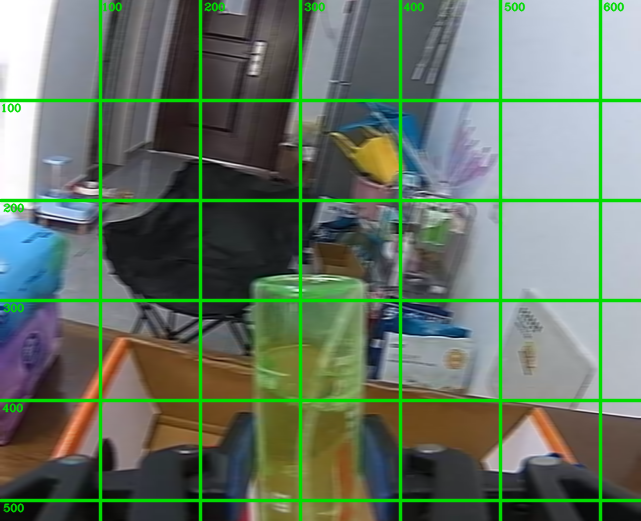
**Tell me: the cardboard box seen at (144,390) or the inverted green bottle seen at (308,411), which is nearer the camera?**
the inverted green bottle

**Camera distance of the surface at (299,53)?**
That's 14.1 ft.

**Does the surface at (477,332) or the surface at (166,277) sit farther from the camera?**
The surface at (477,332).

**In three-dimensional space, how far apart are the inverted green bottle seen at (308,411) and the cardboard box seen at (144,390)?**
Roughly 0.9 ft.

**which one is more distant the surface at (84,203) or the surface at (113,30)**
Farther: the surface at (113,30)

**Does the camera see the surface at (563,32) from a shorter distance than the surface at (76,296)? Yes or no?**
yes

